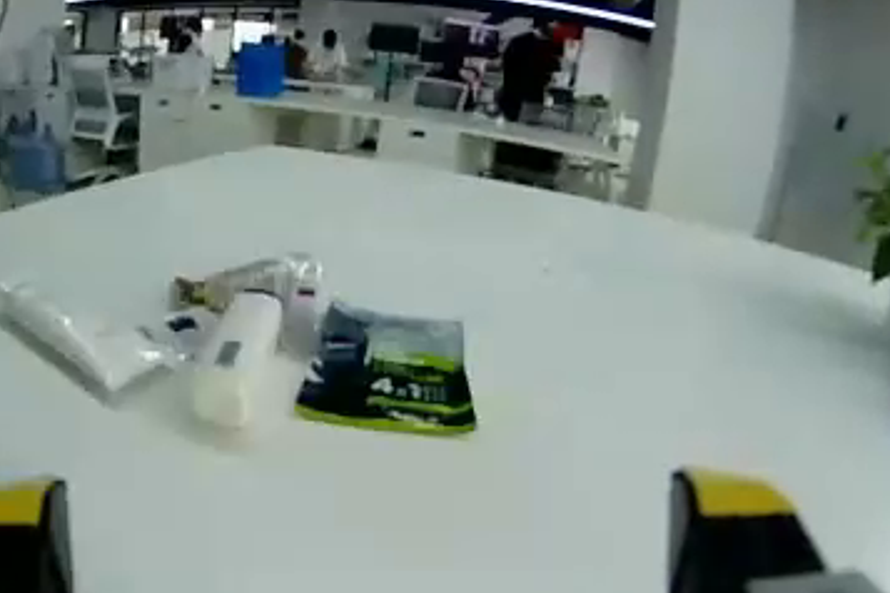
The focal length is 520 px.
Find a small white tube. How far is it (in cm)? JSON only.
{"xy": [243, 340], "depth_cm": 31.9}
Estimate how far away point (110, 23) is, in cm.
477.3
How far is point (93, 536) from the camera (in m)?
0.195
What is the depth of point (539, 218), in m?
0.885
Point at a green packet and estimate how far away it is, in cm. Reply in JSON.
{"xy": [382, 374], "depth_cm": 36.4}
